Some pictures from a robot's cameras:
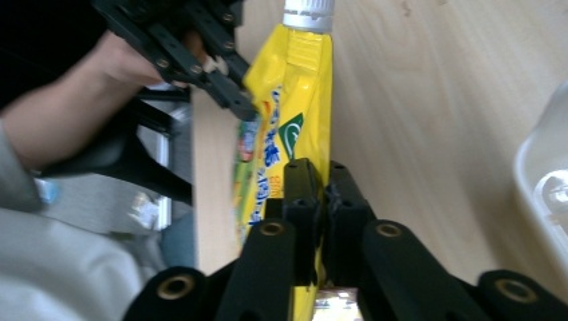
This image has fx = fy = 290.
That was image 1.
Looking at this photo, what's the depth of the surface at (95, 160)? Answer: roughly 40.1 cm
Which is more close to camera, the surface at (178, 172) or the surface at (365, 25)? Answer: the surface at (365, 25)
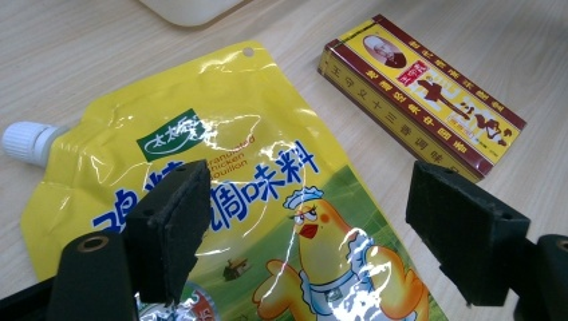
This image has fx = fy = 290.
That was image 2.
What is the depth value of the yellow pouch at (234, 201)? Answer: roughly 13.4 cm
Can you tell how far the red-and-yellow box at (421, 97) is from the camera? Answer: roughly 17.4 cm
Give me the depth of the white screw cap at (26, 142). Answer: roughly 13.3 cm
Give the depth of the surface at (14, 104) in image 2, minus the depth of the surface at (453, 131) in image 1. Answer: -4.4 cm
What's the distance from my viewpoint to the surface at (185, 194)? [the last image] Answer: roughly 7.7 cm
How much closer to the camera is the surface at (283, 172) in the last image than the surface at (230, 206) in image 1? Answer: 15.1 cm
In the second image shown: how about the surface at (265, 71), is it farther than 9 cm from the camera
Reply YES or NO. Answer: YES
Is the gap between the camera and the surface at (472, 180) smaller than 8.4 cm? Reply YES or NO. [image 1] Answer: NO
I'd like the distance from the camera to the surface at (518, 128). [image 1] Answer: roughly 18.6 cm
